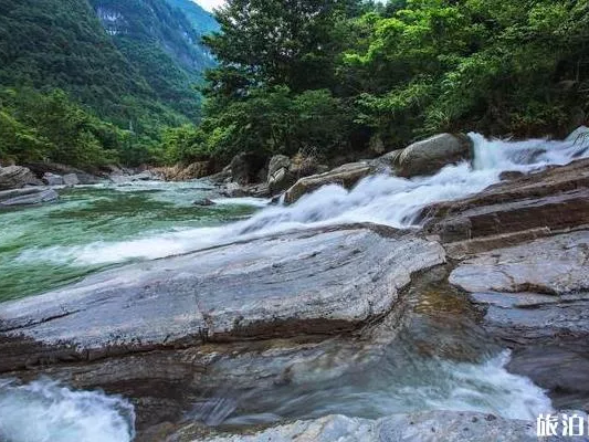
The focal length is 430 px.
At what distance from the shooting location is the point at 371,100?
646 inches

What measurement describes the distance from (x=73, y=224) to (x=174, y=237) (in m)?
3.83

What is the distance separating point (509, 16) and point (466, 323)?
11.5 metres

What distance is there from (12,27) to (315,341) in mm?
85512

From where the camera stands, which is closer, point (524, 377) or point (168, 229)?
point (524, 377)

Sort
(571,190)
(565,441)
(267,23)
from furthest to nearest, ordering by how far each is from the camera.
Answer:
(267,23)
(571,190)
(565,441)

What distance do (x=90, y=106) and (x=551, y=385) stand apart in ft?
252

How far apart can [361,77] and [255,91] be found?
483cm

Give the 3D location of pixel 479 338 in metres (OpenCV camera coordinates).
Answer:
(1.66, 1.06, 3.87)

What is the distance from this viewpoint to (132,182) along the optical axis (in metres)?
28.5

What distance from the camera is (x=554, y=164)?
9.18 m

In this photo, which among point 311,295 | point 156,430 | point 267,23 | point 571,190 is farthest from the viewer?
point 267,23

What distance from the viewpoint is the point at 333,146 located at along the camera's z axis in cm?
1854

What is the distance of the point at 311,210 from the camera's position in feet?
34.5

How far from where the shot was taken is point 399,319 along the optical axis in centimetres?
418

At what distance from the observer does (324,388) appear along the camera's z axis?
338 cm

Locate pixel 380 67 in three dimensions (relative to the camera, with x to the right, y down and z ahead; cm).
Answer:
(350, -624, 1741)

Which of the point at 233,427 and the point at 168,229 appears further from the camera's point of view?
the point at 168,229

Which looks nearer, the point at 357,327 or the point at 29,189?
the point at 357,327

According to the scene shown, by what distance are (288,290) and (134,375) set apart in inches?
65.9

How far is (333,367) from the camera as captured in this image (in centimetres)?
354

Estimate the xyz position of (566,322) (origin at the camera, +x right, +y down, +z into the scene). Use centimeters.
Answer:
(242, 90, 385)

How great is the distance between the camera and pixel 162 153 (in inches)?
1943
